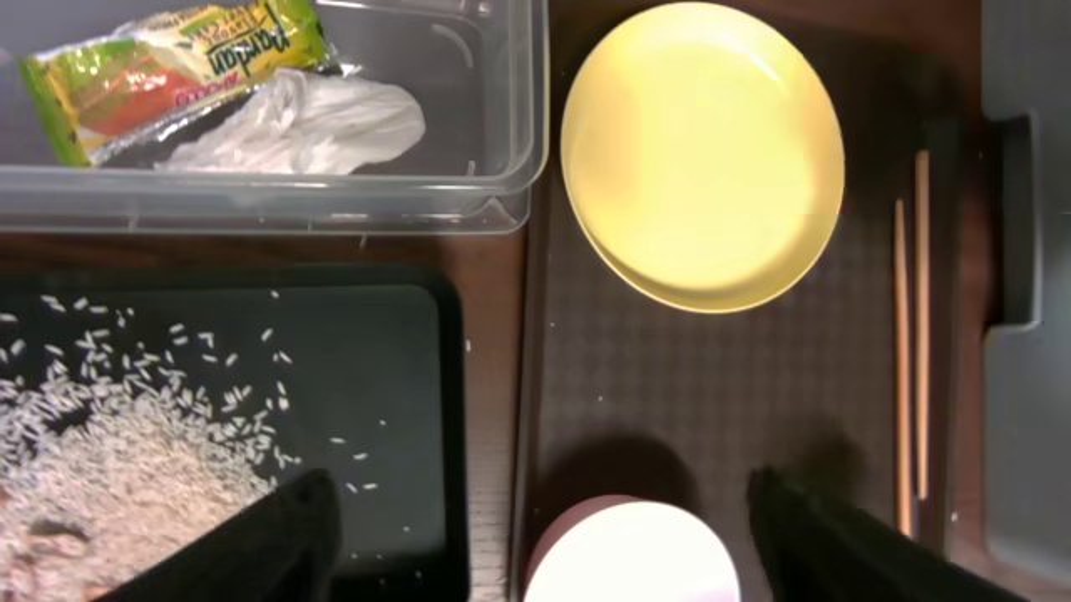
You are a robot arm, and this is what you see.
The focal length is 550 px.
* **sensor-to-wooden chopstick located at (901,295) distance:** 37.0 cm
